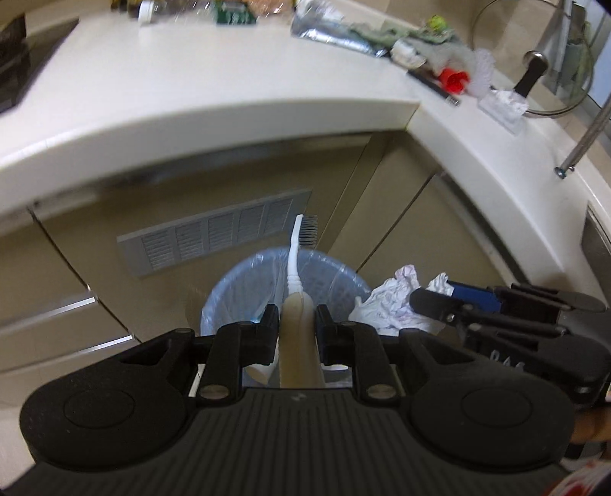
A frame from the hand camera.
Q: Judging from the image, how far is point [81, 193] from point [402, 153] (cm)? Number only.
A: 34.6
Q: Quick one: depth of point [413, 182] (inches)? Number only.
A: 13.0
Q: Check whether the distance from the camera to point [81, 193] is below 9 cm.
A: No
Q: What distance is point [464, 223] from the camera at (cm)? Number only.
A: 27.7
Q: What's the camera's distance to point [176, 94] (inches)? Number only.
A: 6.5
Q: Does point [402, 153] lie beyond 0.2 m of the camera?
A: Yes
